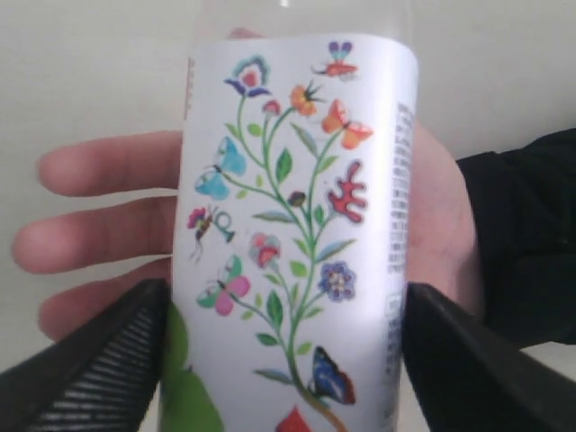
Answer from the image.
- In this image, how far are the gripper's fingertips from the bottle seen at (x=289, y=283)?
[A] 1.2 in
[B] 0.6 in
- [A]
